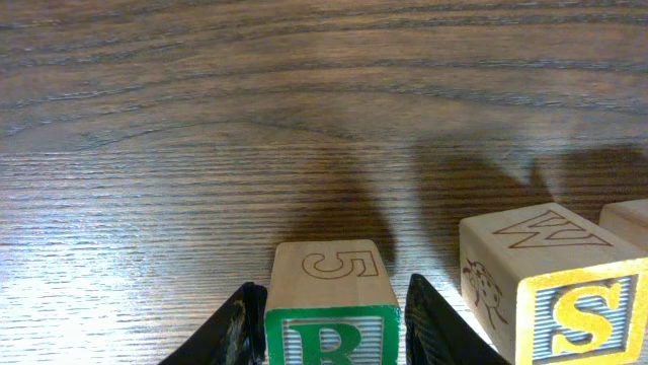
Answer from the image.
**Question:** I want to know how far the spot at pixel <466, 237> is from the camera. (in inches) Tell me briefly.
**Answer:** From the lens, the spot at pixel <466, 237> is about 3.8in away.

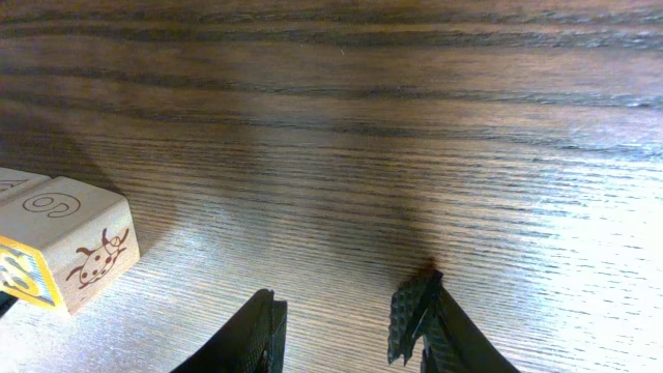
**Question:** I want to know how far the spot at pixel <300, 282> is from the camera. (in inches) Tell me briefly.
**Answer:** From the lens, the spot at pixel <300, 282> is about 4.4in away.

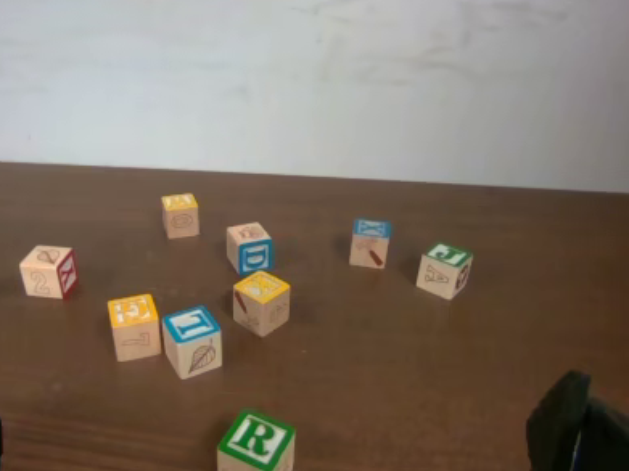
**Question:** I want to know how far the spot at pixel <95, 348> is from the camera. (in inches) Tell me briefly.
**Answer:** From the lens, the spot at pixel <95, 348> is about 13.6in away.

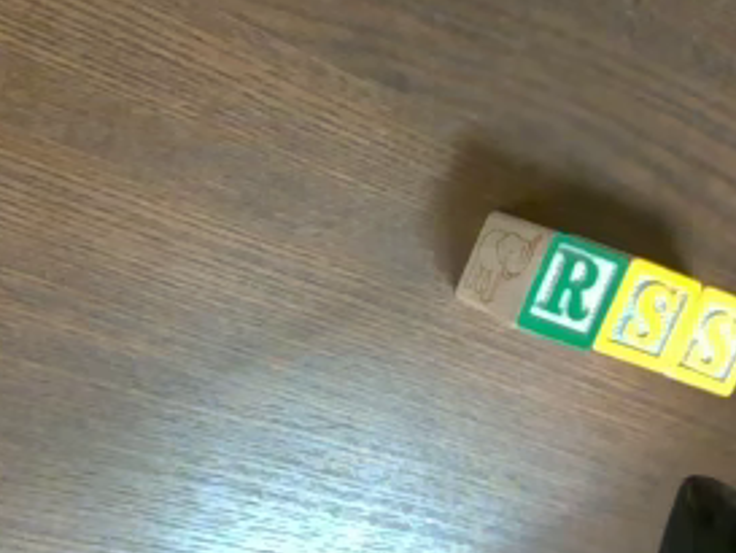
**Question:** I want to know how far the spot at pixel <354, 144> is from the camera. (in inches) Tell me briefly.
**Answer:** From the lens, the spot at pixel <354, 144> is about 10.3in away.

